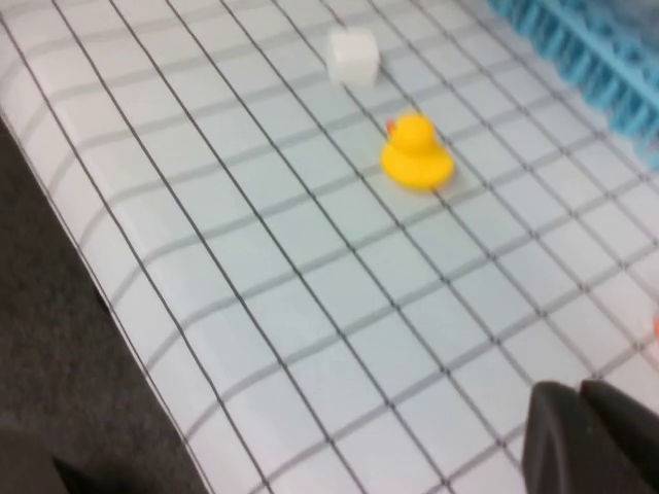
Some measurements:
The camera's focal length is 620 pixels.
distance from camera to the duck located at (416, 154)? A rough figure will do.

41 cm.

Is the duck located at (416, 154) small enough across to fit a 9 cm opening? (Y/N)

Y.

